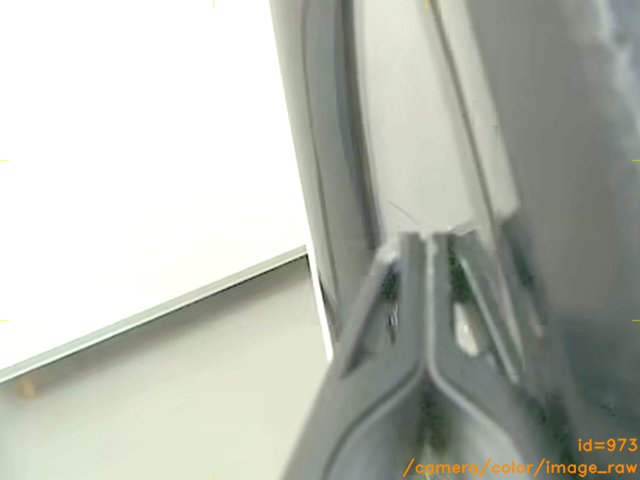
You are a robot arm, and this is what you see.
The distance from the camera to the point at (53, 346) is 1.31 meters.
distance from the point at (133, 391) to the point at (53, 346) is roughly 0.15 meters
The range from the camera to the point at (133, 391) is 1.29 meters.
